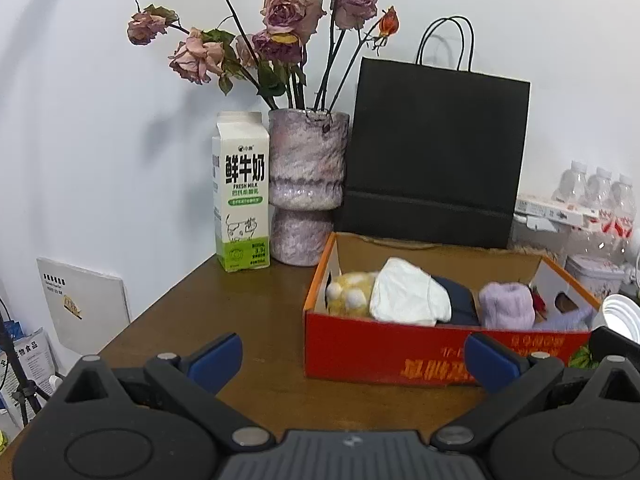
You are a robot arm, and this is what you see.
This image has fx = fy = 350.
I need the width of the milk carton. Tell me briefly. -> Just about 82 millimeters.
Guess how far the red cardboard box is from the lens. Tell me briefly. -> 287 millimeters or so.
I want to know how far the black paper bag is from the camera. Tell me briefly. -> 481 millimeters.
